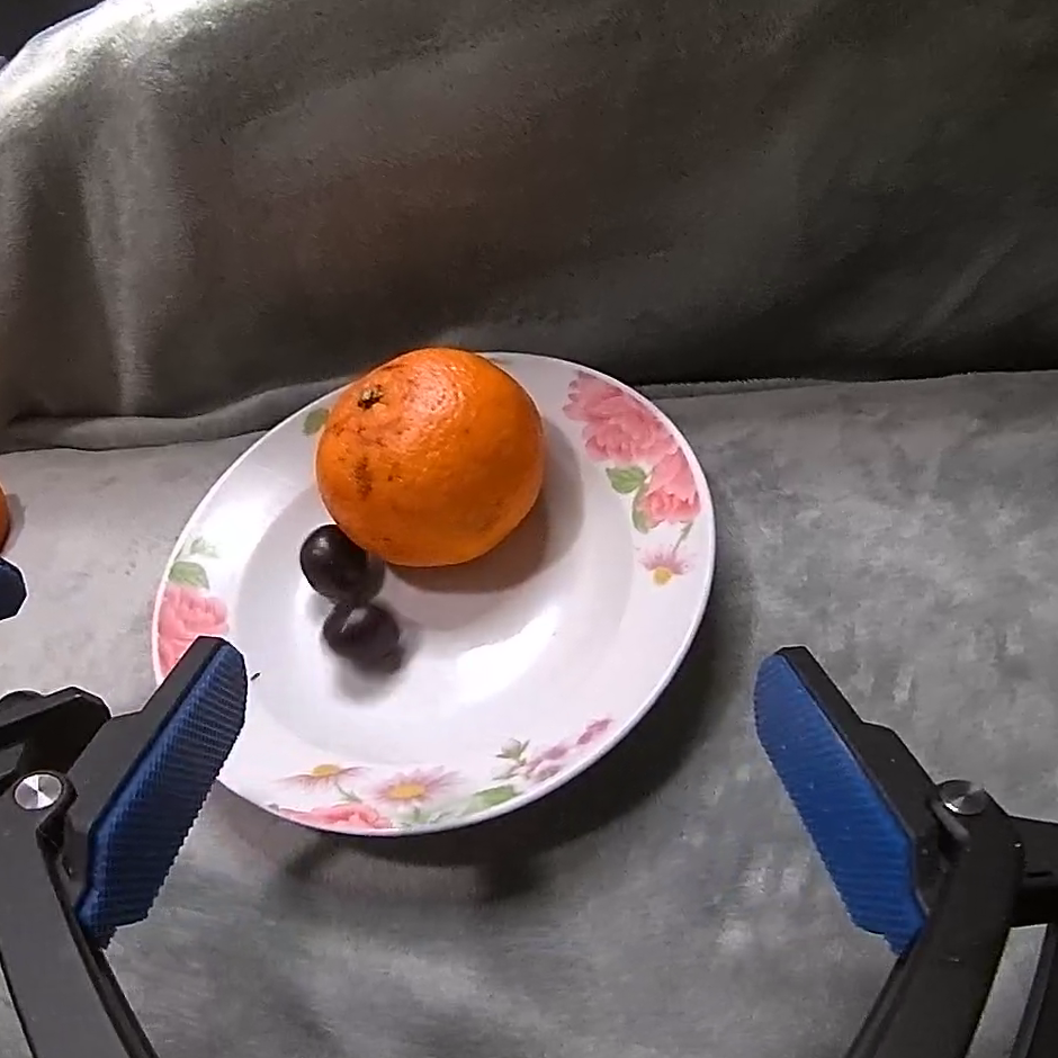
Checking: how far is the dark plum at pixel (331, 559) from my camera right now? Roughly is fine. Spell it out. Twenty-two centimetres.
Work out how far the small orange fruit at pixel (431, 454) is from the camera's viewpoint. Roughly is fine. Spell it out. Nineteen centimetres.
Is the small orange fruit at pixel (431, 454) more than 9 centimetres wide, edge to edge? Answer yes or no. No.
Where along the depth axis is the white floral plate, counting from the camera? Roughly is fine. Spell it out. Twenty centimetres.
